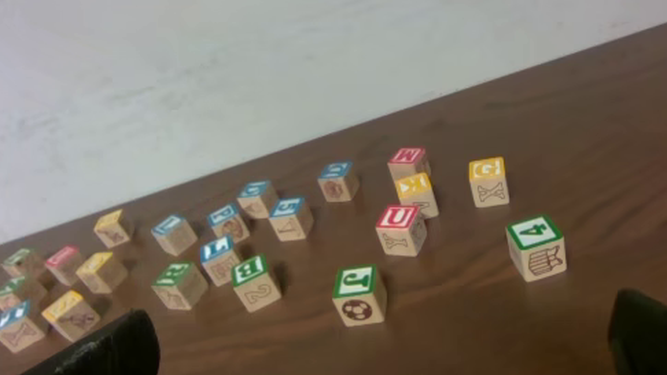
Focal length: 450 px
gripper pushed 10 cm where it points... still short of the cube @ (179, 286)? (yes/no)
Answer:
yes
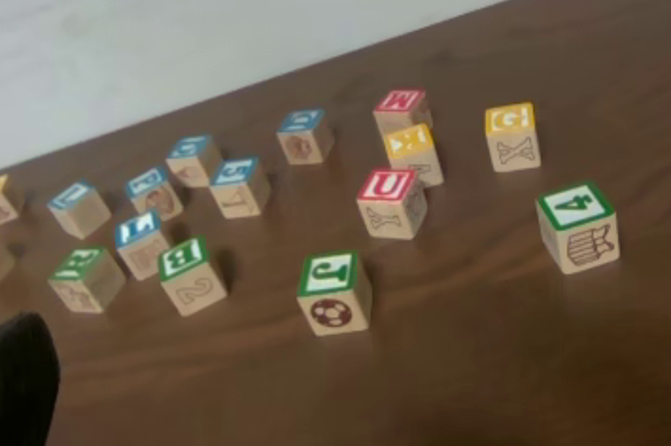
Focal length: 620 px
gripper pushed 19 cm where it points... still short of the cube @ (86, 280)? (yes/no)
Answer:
yes
